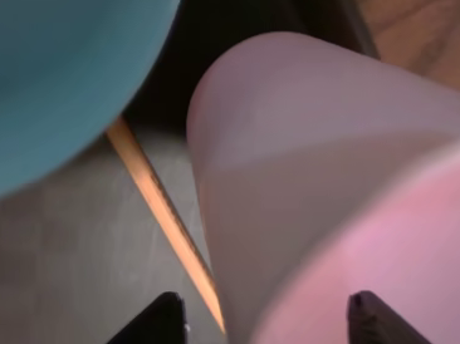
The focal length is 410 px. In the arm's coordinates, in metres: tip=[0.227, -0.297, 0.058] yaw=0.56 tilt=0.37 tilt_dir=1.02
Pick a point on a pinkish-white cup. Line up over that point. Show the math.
Pinkish-white cup: at (383, 187)
Spot straight below the gripper: (205, 212)
Gap right in the picture ≈ 0.009 m
Gap up in the picture ≈ 0.040 m
Picture right, in the arm's axes = (cos(yaw), sin(yaw)) = (cos(0.56), sin(0.56)) = (0.847, 0.531)
Picture up, in the arm's axes = (-sin(yaw), cos(yaw)) = (-0.531, 0.847)
Move = gap right × picture right + gap up × picture up = 0.009 × (0.847, 0.531) + 0.040 × (-0.531, 0.847) = (-0.014, 0.039) m
New position = tip + move = (0.227, -0.297) + (-0.014, 0.039) = (0.213, -0.258) m
Length of the move = √((-0.014)² + 0.039²) = 0.041 m
Lined up before the move (within 0.02 m)? 0.041 ≥ 0.02, so no
